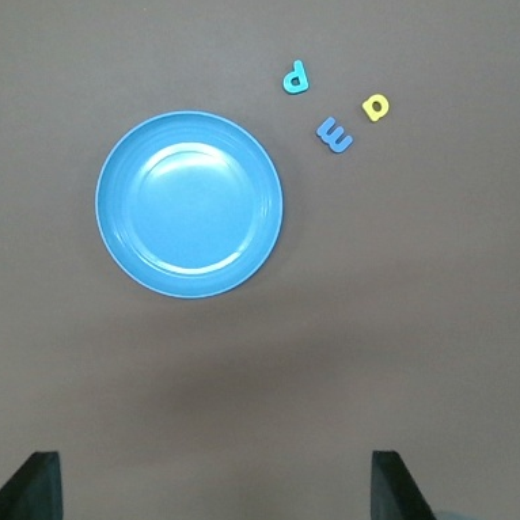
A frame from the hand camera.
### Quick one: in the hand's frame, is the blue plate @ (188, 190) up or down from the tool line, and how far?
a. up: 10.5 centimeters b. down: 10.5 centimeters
a

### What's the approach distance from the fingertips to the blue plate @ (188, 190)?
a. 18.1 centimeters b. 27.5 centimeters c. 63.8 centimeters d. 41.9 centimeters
d

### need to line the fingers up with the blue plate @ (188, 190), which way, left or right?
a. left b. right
a

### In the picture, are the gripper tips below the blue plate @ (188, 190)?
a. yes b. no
a

